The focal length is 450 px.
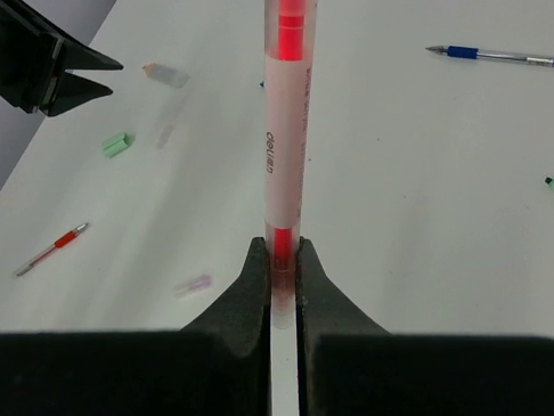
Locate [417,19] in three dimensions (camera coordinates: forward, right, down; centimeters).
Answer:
(48.6, 15.9, -21.2)

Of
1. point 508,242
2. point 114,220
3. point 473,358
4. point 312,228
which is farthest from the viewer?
point 114,220

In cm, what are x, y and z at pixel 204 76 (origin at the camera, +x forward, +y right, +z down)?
(61.7, -10.1, -18.3)

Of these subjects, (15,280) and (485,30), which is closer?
(485,30)

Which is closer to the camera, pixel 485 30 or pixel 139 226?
pixel 485 30

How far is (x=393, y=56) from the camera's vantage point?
0.478m

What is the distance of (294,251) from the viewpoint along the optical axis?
0.124 meters

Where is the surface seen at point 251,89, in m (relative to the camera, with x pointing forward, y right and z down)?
(0.561, -0.032, -0.151)

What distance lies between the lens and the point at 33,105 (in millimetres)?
405

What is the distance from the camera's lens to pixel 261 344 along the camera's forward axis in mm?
69

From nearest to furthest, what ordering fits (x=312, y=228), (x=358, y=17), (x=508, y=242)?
(x=508, y=242)
(x=312, y=228)
(x=358, y=17)

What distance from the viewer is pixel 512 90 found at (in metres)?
0.398

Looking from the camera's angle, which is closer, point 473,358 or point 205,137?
point 473,358

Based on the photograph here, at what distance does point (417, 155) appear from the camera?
0.414 meters

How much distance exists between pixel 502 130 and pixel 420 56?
0.423ft

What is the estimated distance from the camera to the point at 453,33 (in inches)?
17.96

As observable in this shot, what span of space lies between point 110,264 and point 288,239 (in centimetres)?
47.0

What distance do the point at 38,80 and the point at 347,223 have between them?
12.07 inches

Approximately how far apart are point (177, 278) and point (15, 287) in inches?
10.64

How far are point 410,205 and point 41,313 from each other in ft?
1.503

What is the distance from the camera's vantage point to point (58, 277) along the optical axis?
57.1cm

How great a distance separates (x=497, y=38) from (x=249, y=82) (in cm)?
29.2

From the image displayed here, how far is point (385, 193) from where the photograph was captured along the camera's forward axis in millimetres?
413
